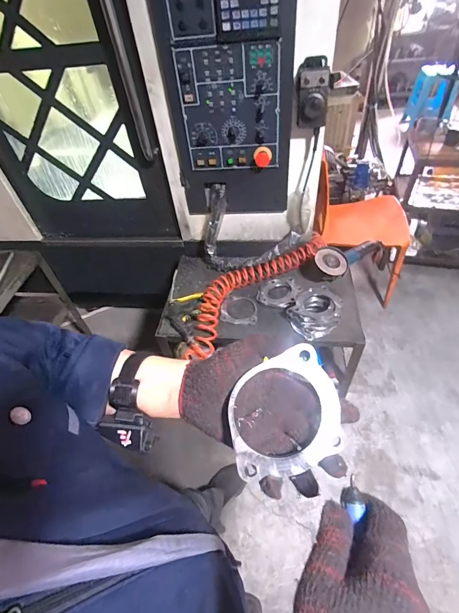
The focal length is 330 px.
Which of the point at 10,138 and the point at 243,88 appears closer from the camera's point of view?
the point at 243,88

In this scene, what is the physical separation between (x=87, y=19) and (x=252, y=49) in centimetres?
39.9

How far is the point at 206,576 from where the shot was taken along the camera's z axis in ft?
1.017

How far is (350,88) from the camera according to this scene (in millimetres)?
2314

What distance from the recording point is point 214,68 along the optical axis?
2.591 feet

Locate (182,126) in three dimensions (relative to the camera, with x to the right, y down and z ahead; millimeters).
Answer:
(-131, -506, 921)

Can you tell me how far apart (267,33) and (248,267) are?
2.011 feet

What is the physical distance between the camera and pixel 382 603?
0.198 m

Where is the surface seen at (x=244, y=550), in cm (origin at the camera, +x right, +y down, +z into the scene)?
(5.3, 88.6, 118.8)

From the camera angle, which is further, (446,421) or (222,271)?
(446,421)

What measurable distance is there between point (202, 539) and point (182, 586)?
0.157 feet

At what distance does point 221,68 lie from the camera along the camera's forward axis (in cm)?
78.9

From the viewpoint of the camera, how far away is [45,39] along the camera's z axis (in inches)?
31.91

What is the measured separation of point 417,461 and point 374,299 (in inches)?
35.85

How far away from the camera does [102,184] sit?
1.130 meters

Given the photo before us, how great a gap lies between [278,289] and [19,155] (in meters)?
0.956

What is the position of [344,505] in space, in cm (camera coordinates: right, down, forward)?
(9.2, 15.9, 26.2)

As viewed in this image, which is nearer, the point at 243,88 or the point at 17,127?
the point at 243,88

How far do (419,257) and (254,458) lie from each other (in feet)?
6.470

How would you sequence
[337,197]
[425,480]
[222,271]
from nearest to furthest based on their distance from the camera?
[222,271]
[425,480]
[337,197]

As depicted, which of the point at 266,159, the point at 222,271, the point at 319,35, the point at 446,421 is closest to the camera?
the point at 319,35

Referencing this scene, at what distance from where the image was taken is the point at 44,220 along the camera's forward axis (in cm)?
125.0

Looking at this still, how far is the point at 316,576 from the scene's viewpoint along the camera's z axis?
0.722ft
